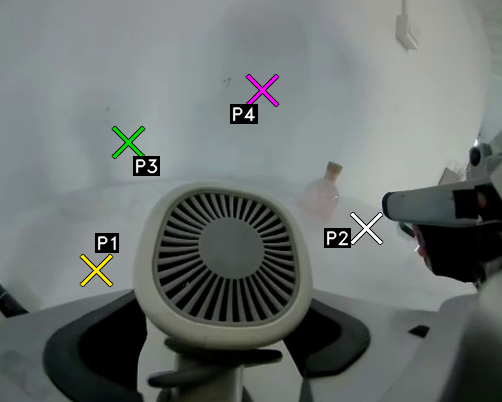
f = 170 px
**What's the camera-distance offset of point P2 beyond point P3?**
95 mm

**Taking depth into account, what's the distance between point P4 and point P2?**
384 mm

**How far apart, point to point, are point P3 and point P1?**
273 mm

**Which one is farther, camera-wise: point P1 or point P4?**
point P4

